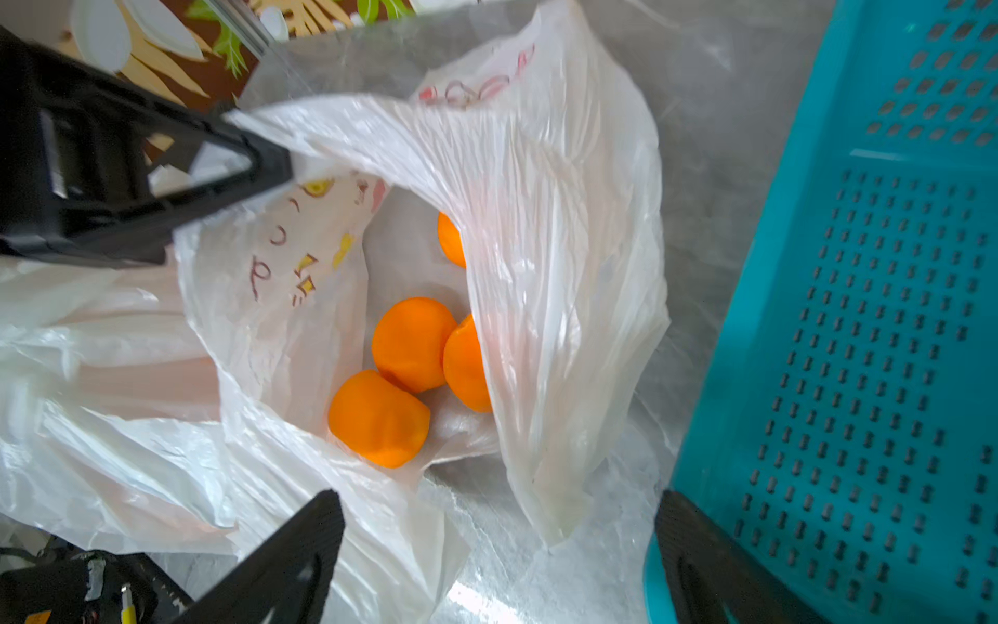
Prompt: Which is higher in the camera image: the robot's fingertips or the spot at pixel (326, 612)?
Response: The robot's fingertips.

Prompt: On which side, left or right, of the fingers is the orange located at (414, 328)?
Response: Left.

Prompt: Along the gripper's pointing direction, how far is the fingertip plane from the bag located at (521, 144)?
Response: Around 0.103 m.

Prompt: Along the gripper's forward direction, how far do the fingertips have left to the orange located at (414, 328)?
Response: Around 0.179 m.

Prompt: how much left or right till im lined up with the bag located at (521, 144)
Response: Right 0.009 m.

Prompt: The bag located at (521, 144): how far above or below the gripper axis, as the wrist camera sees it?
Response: Up 0.081 m.

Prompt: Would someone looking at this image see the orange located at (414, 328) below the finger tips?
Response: No.

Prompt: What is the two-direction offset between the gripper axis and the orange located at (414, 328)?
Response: Left 0.068 m and down 0.047 m.

